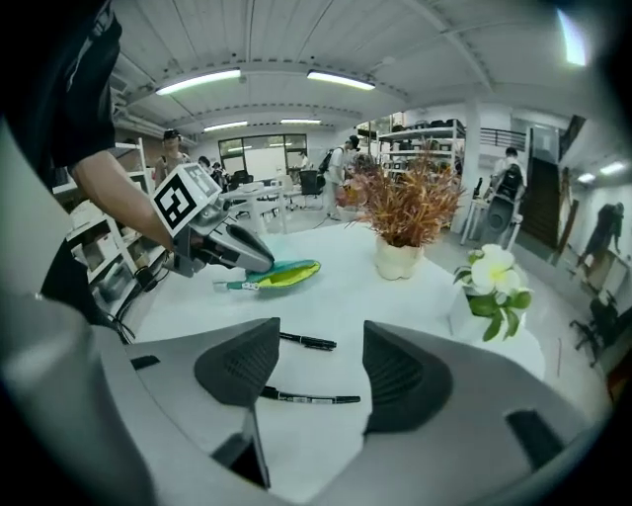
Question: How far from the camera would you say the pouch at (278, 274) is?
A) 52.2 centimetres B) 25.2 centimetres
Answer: B) 25.2 centimetres

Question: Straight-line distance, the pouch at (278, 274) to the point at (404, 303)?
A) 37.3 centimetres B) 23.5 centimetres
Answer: B) 23.5 centimetres

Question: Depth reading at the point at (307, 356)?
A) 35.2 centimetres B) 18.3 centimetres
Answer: B) 18.3 centimetres

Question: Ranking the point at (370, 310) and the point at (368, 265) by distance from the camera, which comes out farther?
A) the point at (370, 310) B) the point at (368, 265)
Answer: B) the point at (368, 265)

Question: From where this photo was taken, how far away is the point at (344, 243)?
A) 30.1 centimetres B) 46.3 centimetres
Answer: B) 46.3 centimetres

